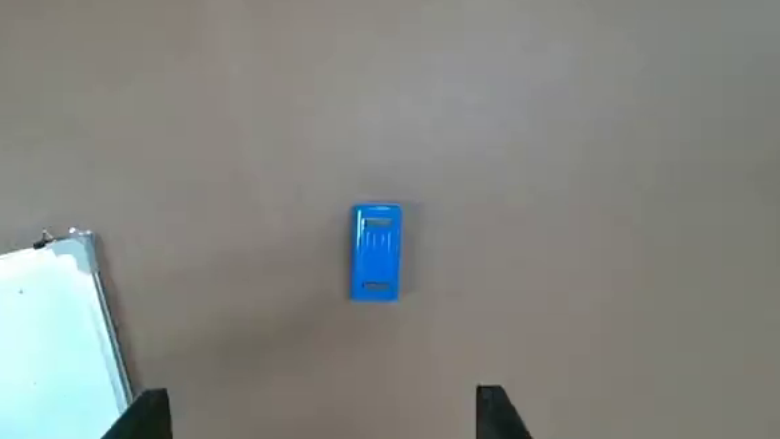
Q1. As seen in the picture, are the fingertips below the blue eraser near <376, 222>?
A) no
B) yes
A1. B

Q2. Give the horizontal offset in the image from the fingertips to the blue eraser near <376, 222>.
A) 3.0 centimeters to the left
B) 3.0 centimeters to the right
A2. B

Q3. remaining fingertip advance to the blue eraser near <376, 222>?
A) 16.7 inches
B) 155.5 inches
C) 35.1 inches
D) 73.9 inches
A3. A

